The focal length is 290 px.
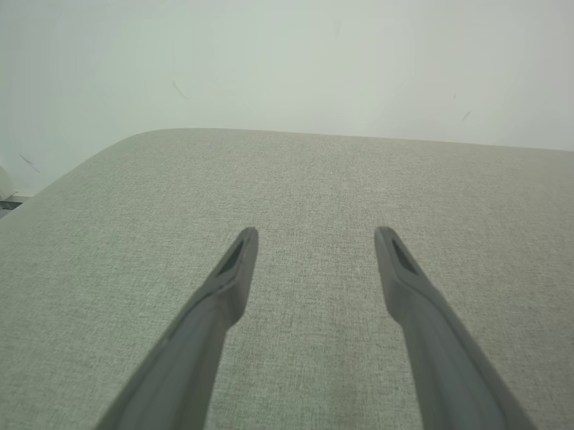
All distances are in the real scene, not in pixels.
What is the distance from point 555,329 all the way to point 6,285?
0.383 meters

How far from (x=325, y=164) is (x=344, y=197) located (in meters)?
0.076

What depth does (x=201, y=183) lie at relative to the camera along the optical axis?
0.313 meters

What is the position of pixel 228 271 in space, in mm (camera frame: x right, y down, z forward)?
(-17, 17, 88)

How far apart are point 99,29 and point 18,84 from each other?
0.822ft

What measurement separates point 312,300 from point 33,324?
18.2 cm

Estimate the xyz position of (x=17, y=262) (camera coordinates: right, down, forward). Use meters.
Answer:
(-0.214, 0.038, 0.238)

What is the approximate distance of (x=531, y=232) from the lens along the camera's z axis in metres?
0.228

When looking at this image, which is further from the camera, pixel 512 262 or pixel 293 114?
pixel 293 114

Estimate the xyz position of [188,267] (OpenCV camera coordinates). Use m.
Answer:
(-0.073, 0.039, 0.219)

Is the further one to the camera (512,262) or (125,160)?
(125,160)

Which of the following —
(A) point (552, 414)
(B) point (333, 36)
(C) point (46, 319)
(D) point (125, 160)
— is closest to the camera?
(A) point (552, 414)

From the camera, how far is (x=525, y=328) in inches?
6.45

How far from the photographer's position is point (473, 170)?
1.063 feet

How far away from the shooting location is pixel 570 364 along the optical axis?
14.6 centimetres

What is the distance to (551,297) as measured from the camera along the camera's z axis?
17.8 cm

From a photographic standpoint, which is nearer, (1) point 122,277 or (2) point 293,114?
(1) point 122,277

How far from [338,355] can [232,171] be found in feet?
0.756

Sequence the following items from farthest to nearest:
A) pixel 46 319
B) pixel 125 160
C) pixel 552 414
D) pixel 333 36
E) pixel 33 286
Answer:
pixel 333 36
pixel 125 160
pixel 33 286
pixel 46 319
pixel 552 414

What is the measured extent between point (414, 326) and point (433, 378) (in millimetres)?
14

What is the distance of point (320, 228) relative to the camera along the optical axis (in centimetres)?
24.2

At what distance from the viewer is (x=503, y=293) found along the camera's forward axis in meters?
0.184

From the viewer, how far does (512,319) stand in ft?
0.555
